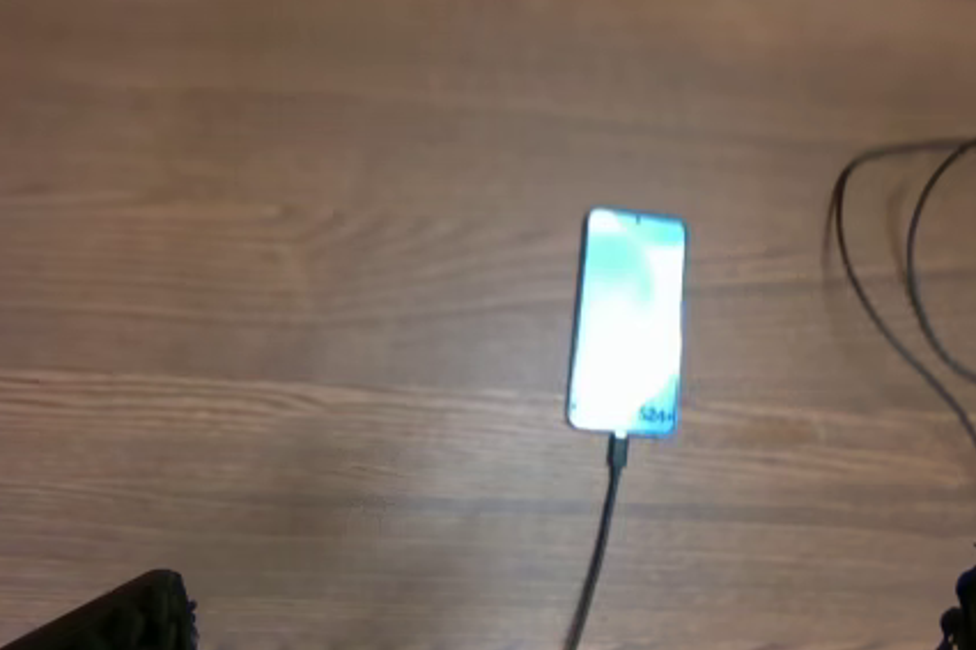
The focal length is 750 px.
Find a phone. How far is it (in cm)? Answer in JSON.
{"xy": [628, 315], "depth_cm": 52.4}
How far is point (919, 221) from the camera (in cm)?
58.8
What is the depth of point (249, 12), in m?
0.53
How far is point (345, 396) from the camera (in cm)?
49.0
